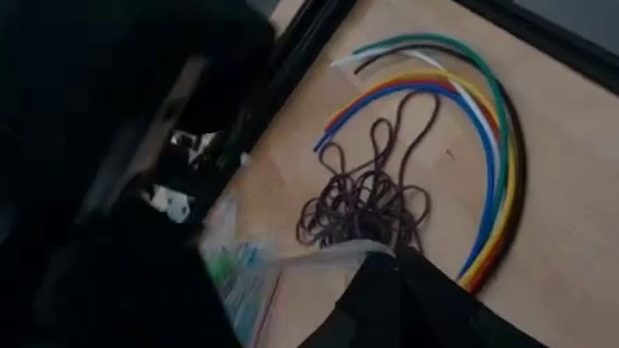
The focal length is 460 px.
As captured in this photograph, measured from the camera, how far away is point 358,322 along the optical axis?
0.222ft

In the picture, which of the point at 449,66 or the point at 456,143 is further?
the point at 449,66

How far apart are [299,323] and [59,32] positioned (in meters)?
0.373

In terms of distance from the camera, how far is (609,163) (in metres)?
0.245

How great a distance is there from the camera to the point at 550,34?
0.306 meters

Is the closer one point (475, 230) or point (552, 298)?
point (552, 298)

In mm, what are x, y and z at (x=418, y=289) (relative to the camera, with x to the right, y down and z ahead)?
(20, 21, 79)

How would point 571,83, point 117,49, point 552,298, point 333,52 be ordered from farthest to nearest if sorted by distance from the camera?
1. point 333,52
2. point 571,83
3. point 552,298
4. point 117,49

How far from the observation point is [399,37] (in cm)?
43.3

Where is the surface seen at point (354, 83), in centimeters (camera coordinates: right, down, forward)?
(4.7, -9.3, 47.1)

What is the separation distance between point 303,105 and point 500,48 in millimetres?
251

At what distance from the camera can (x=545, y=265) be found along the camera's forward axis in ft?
0.834

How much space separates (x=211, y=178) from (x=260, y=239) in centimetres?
14.4

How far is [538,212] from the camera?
269 millimetres

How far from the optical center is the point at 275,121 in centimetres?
57.5

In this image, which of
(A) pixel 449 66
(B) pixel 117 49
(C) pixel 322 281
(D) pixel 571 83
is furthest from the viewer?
(C) pixel 322 281

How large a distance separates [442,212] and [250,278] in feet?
0.810

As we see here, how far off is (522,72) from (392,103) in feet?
0.418

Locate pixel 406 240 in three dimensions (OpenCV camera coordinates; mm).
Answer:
(75, 51, 342)

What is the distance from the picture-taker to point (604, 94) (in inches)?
10.30

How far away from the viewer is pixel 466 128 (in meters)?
0.337

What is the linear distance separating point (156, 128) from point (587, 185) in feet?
0.819

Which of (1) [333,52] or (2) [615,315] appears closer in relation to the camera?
(2) [615,315]
